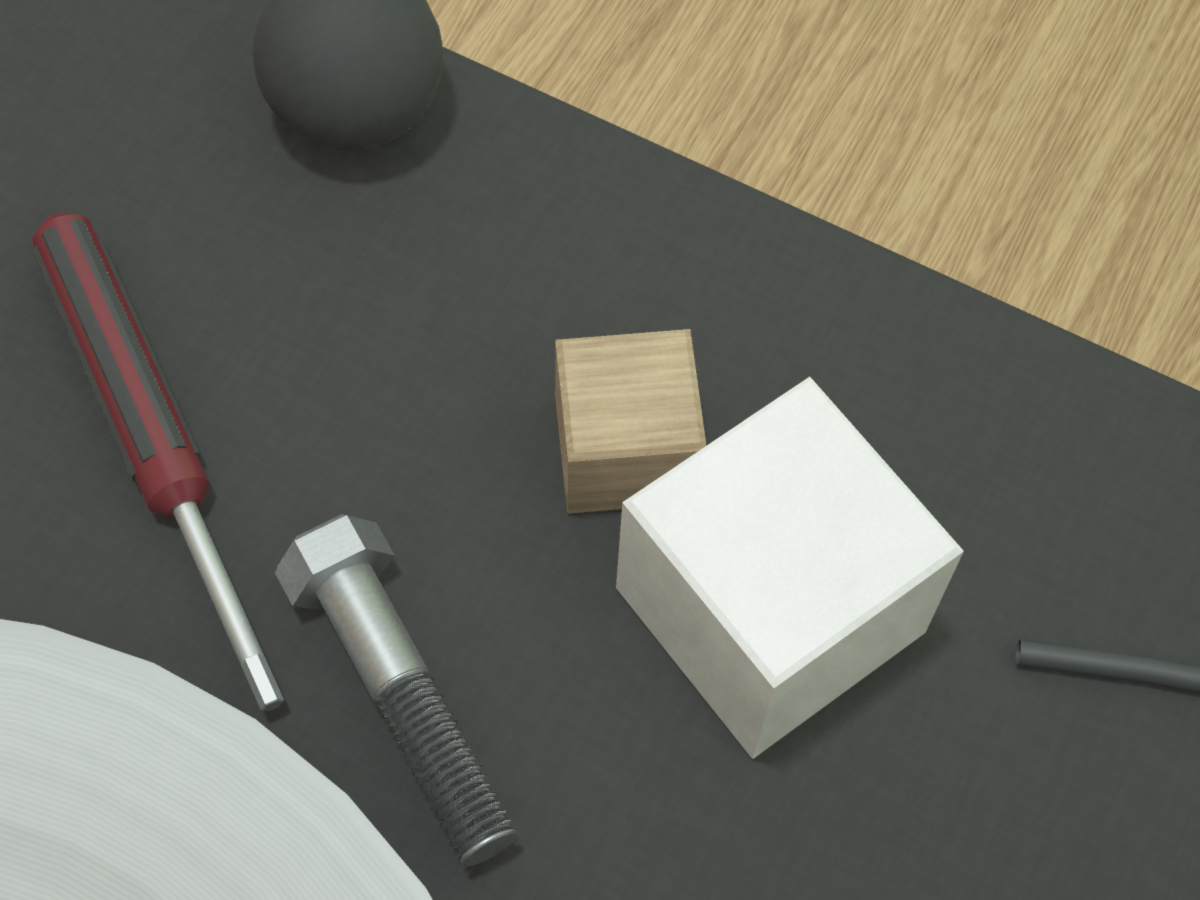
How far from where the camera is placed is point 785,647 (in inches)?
13.55

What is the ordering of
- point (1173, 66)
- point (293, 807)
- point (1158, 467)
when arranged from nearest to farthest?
point (293, 807) < point (1158, 467) < point (1173, 66)

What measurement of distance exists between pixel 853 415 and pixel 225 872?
154mm

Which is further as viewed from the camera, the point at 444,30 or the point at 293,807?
the point at 444,30

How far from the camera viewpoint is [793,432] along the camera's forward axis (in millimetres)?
362

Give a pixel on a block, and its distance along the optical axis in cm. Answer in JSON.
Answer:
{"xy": [782, 565], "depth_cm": 35.1}

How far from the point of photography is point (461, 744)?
0.368m

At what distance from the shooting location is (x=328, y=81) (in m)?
0.406

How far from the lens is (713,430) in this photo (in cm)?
41.0

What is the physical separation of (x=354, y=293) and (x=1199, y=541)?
0.179 meters

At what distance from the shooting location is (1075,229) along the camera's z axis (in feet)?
4.338

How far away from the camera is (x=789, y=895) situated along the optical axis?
36.9 centimetres

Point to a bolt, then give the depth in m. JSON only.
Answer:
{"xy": [396, 677], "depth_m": 0.369}

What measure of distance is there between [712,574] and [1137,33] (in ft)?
3.751

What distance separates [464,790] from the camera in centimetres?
36.1

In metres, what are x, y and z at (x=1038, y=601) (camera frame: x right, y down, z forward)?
(0.086, 0.030, 0.395)

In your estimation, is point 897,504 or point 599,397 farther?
point 599,397

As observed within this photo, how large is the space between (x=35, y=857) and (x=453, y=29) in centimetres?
108.4

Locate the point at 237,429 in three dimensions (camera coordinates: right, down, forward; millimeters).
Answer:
(-73, -4, 407)
